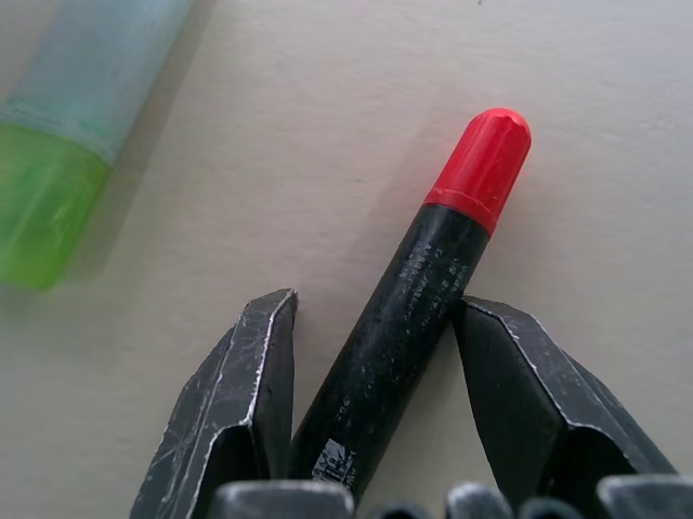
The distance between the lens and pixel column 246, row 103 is 11.7 cm.
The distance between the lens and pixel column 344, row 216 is 11.1 cm.
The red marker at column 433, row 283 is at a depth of 9.4 cm.
